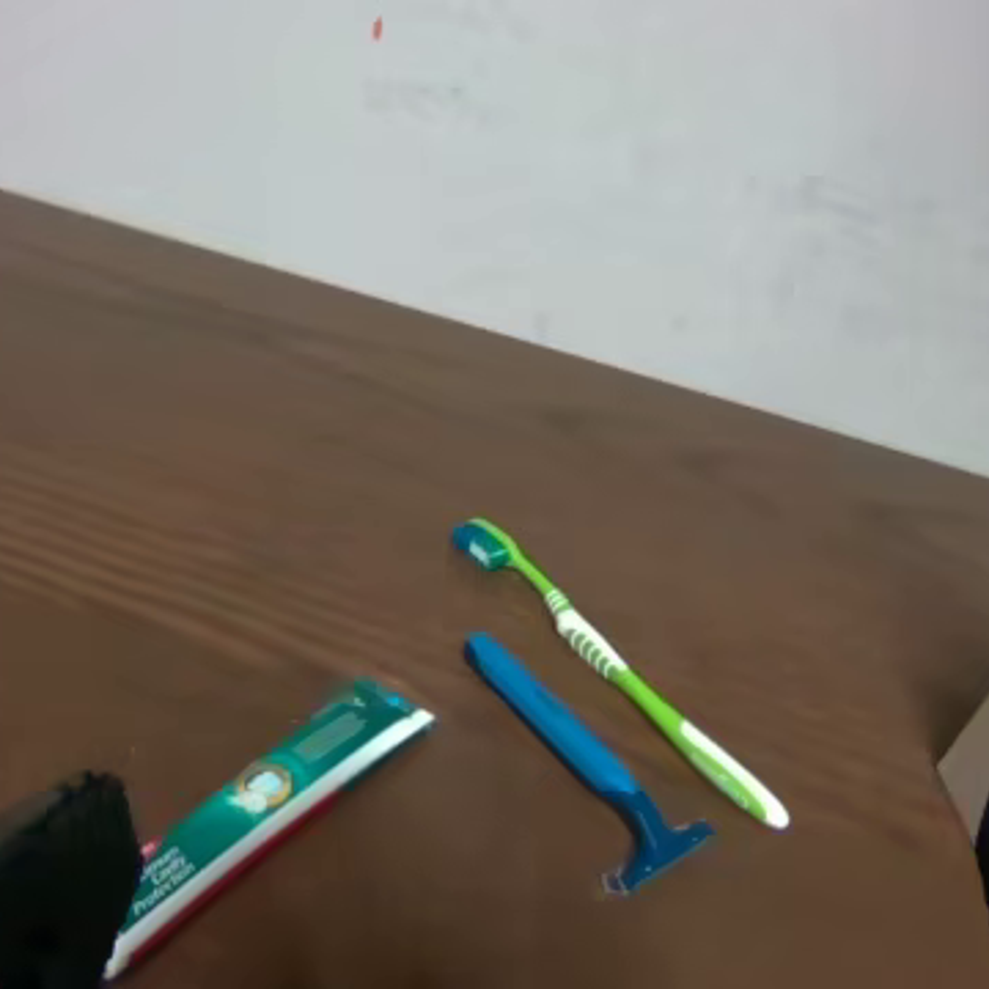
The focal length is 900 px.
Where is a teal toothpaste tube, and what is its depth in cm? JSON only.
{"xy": [369, 723], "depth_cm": 29.5}
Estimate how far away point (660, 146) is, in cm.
54.0
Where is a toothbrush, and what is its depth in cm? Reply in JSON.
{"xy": [479, 537], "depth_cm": 40.0}
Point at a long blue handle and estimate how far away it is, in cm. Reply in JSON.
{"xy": [594, 765], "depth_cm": 29.9}
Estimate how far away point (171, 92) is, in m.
0.567
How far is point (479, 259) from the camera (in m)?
0.594
